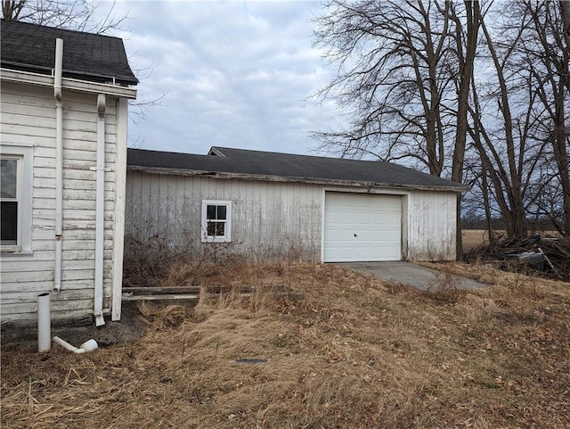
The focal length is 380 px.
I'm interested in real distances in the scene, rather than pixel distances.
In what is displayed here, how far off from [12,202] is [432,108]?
60.8 ft

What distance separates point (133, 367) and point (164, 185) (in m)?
5.65

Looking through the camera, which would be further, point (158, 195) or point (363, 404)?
point (158, 195)

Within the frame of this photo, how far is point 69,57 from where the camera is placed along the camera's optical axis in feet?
16.6

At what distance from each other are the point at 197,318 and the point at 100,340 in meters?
1.25

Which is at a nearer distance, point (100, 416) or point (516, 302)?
point (100, 416)

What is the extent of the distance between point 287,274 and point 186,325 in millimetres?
3429

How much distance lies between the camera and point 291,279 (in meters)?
7.66

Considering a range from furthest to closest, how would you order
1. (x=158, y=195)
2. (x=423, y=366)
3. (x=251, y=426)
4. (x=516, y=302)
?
1. (x=158, y=195)
2. (x=516, y=302)
3. (x=423, y=366)
4. (x=251, y=426)

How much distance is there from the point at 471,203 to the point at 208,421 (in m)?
21.8

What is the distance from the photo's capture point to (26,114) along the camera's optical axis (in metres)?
4.48

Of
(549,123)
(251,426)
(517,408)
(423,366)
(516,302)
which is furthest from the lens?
(549,123)

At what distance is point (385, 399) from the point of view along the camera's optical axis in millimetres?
3350

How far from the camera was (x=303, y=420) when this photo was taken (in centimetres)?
298

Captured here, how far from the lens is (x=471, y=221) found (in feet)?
76.6

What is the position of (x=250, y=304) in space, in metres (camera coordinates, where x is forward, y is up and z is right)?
(5.77, -1.38, -0.53)

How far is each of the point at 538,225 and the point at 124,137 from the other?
18858 mm

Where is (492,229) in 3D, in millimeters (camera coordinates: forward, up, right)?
(19188, -773, 10568)

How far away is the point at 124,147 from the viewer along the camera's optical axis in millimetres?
4859

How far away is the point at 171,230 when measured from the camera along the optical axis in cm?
882

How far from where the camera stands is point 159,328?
4.88 metres

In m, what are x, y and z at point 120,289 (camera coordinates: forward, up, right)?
(4.93, -0.98, -2.15)
